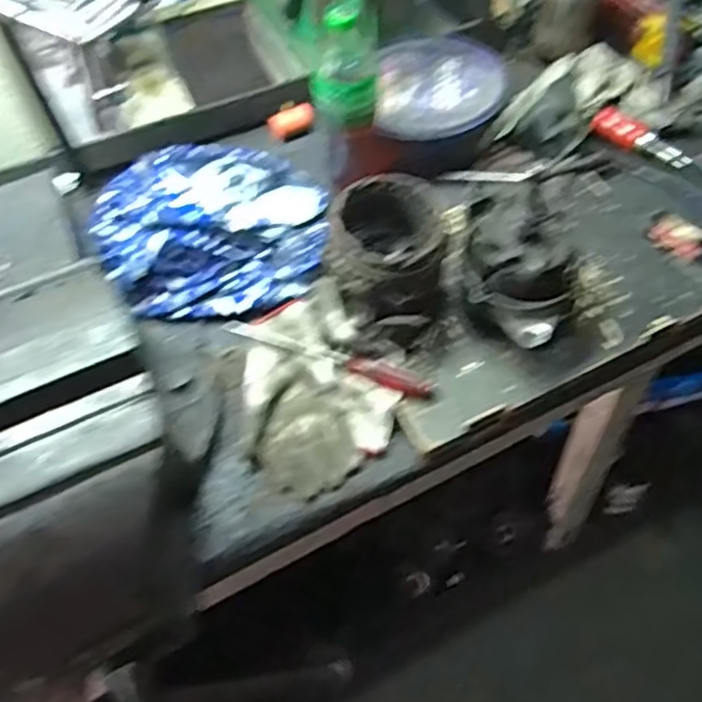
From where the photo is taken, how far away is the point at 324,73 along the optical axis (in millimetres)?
758

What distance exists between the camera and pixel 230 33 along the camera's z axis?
6.656ft

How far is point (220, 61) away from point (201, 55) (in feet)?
0.214

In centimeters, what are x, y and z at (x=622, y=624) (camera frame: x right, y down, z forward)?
(56.8, 55.8, 145.4)

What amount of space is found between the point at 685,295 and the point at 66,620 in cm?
68.5

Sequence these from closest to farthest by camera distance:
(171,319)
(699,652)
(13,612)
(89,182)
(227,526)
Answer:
(13,612)
(227,526)
(171,319)
(89,182)
(699,652)

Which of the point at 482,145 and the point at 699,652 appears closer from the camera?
the point at 482,145

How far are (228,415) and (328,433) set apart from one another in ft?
0.381

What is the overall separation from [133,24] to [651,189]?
969 millimetres

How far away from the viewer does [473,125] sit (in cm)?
88.5

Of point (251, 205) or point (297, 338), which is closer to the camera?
point (297, 338)

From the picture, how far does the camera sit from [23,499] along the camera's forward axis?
446mm

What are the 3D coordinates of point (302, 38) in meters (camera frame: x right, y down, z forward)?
(-0.091, -0.584, 1.188)

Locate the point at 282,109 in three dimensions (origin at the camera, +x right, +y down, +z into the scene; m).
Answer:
(-0.103, -0.366, 0.978)

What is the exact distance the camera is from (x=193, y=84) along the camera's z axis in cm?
207.9

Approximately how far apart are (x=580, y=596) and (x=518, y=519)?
1.021ft

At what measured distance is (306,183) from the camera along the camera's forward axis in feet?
2.932

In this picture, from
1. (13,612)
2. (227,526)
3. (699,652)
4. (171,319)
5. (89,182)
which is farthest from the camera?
(699,652)

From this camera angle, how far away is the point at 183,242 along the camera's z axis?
0.807 meters

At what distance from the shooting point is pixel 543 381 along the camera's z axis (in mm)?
725

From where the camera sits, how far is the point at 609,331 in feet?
2.453

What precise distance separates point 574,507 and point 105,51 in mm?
1225

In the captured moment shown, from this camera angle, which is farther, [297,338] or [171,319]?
[171,319]
